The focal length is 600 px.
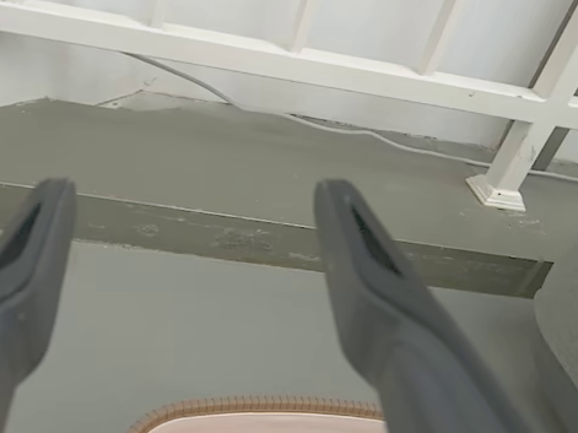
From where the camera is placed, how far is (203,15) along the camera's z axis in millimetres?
985

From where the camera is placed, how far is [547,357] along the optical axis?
0.73m

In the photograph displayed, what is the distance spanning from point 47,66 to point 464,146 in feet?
2.45

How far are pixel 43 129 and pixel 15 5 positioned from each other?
0.19 m

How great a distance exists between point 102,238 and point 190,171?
160mm

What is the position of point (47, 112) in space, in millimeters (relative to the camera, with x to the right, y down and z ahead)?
(-365, -158, 854)

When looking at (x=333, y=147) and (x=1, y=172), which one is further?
(x=333, y=147)

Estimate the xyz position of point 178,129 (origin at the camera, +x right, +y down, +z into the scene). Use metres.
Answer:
(-0.172, -0.137, 0.921)

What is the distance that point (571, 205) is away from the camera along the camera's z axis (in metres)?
1.07

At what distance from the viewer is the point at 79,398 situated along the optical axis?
23.24 inches

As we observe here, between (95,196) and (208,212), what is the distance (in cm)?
14.6

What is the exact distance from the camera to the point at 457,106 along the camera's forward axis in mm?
885

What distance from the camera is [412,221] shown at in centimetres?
89.6

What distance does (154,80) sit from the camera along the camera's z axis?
1024mm

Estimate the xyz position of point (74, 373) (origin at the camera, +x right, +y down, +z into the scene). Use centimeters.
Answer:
(-22.3, 16.5, 61.0)

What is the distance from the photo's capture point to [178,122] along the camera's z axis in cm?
94.0

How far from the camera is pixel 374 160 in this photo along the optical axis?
3.324 ft

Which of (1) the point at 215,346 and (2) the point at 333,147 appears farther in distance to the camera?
(2) the point at 333,147

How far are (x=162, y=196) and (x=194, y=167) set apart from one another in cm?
9.8

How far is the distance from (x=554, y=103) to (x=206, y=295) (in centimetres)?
56.4
